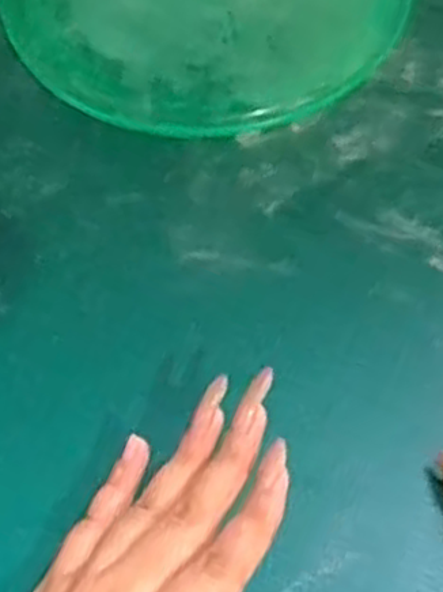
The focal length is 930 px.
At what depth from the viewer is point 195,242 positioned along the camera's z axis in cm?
45.5

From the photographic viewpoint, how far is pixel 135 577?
329 mm

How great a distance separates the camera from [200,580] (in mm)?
321

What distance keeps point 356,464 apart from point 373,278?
92mm

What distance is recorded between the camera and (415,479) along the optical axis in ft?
1.304

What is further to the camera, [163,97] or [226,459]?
[163,97]

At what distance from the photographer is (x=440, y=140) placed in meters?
0.478

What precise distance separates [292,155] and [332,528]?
189 millimetres

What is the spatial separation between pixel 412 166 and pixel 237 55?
0.105m

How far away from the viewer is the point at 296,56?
1.603 feet

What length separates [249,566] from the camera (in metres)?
0.325

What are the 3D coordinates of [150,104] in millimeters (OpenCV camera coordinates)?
(-37, -98, 478)

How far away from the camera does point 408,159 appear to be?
0.474m

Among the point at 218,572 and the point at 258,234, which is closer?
the point at 218,572

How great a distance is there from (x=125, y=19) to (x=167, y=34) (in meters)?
0.022

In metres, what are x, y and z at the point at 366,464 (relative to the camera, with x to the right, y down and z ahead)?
(0.062, 0.073, 0.402)

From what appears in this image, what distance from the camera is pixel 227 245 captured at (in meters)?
0.455

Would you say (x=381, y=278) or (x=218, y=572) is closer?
(x=218, y=572)

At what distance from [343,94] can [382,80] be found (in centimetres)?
2.3

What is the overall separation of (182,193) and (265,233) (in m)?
0.047

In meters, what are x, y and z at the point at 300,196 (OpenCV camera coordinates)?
(0.040, -0.049, 0.465)
